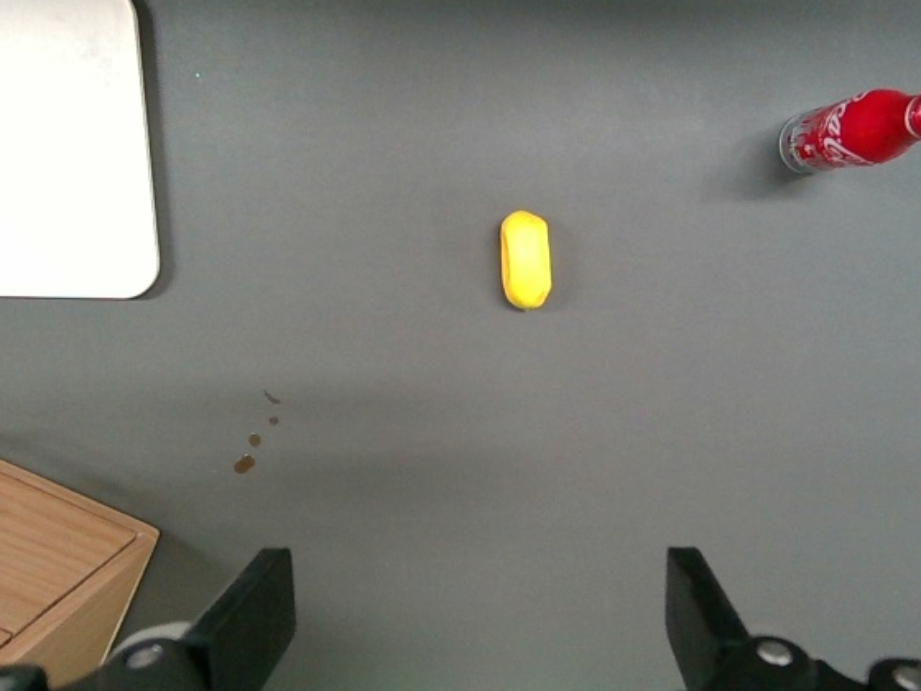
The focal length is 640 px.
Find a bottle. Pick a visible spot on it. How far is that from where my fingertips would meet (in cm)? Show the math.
Where the fingertips would meet: pixel (472, 561), depth: about 15.5 cm
Bottle: pixel (872, 127), depth: about 42.2 cm
Forward = object depth - fingertip depth = 42.2 - 15.5 = 26.7 cm
Right of the fingertips: about 25.1 cm
Down from the fingertips: about -19.8 cm
Distance = sqrt(forward^2 + right^2 + down^2) = sqrt(26.7^2 + 25.1^2 + (-19.8)^2) = 41.7 cm
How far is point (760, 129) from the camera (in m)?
0.54
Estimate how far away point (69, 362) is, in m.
0.58
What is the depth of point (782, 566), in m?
0.63
